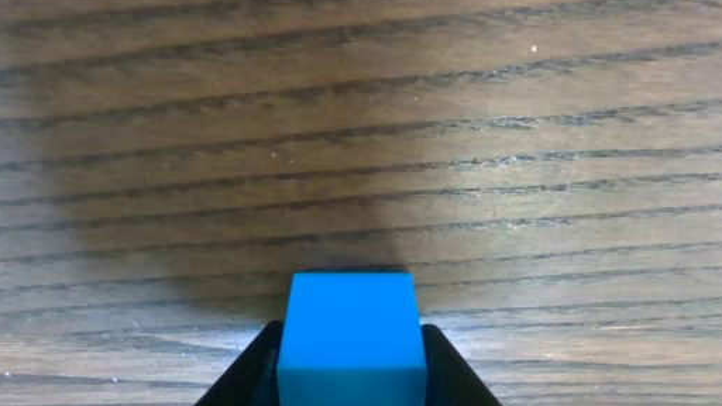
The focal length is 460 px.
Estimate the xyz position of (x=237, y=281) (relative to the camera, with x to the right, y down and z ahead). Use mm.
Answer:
(-27, 17, 102)

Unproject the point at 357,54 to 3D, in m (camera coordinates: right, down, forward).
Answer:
(-0.001, -0.027, 0.083)

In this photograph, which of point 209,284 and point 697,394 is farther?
point 697,394

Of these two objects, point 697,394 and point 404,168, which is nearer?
point 404,168

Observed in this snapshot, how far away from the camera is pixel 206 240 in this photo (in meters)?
0.098

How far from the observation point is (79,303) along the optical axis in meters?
0.102

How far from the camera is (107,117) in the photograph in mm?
85

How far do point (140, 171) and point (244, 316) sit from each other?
0.131ft

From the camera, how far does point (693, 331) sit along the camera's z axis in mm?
118

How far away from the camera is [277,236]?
0.321 feet

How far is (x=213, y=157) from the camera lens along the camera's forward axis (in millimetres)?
90

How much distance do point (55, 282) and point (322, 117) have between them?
69 mm

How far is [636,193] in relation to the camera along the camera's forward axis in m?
0.099

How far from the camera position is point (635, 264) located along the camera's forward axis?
0.348ft

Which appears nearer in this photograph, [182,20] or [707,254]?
[182,20]

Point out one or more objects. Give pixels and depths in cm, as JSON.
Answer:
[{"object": "blue cube", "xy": [347, 355], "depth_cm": 7.9}]

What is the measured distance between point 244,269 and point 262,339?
0.022 meters

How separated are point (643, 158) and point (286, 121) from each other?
73 mm
